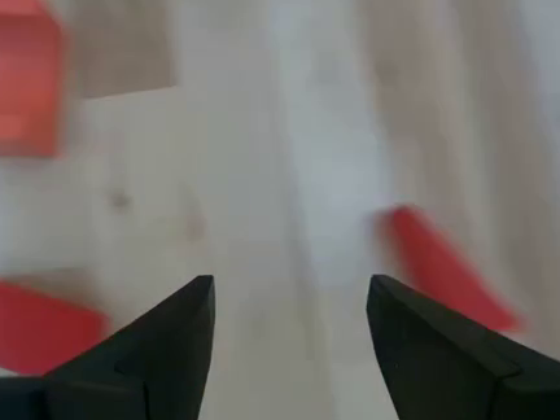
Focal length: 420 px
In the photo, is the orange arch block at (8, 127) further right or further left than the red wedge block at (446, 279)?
left

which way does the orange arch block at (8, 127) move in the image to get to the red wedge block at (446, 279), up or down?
down

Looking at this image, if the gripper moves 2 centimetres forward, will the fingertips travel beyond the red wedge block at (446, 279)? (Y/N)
N

